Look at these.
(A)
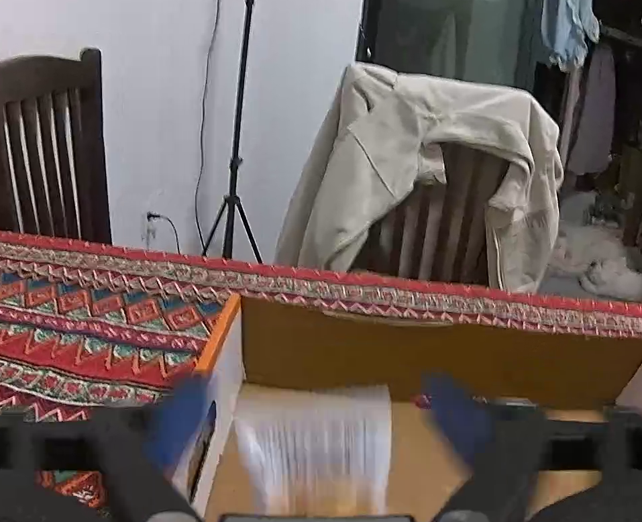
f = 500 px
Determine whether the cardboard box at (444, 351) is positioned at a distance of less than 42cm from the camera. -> yes
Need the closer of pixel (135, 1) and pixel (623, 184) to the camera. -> pixel (135, 1)
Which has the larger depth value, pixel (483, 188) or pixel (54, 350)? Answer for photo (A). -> pixel (483, 188)
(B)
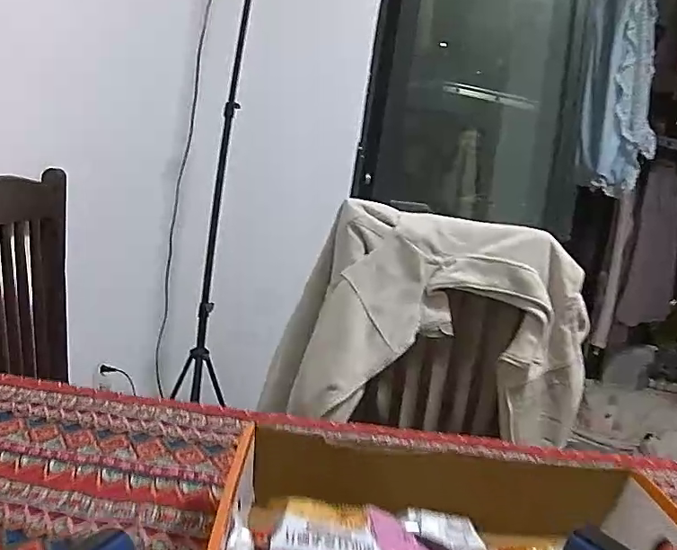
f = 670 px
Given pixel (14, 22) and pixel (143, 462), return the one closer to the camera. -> pixel (143, 462)
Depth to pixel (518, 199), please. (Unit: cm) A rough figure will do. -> 215cm
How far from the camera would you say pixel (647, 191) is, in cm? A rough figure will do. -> 321cm
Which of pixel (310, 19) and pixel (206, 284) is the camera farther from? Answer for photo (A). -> pixel (310, 19)
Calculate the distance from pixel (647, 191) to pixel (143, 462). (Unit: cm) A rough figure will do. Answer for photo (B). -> 325cm
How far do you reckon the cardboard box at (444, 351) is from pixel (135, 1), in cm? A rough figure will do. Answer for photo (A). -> 113cm
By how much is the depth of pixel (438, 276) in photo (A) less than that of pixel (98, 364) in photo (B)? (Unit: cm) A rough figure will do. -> 37cm
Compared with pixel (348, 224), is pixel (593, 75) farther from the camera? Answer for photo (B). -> yes
